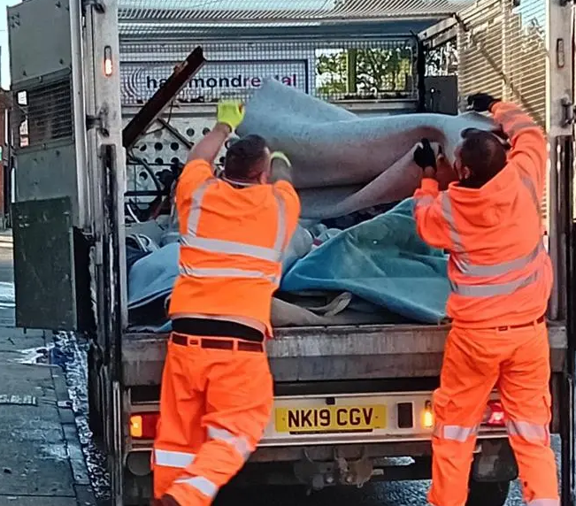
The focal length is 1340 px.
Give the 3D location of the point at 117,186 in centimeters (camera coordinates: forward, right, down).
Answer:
(559, -71, -28)

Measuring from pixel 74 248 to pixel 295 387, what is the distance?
1.31 meters

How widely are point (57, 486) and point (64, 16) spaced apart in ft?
8.46

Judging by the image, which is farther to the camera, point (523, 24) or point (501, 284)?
point (523, 24)

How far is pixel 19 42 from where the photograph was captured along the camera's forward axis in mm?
6637

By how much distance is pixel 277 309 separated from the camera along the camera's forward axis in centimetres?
585

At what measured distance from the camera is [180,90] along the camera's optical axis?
7.97 metres

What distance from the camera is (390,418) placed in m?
5.83

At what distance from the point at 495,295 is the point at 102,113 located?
6.02 ft

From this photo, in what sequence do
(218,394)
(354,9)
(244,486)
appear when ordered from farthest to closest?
(354,9)
(244,486)
(218,394)

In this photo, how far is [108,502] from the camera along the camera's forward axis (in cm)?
691

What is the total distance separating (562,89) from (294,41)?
311 centimetres

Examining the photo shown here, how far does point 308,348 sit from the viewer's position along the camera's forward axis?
570cm

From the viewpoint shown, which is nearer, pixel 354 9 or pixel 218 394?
pixel 218 394

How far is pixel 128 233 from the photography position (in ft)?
23.5

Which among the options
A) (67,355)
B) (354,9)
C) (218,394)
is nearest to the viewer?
(218,394)

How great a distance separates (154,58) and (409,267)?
2932 mm

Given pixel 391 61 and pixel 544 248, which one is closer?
pixel 544 248

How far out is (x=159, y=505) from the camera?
530cm

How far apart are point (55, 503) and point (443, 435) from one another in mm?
2196

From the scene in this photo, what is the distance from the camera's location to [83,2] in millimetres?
5785

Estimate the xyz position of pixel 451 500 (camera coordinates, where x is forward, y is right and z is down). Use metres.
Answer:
(5.54, 0.68, 1.02)

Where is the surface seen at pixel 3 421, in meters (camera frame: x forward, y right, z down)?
(8.85, -1.89, 1.12)
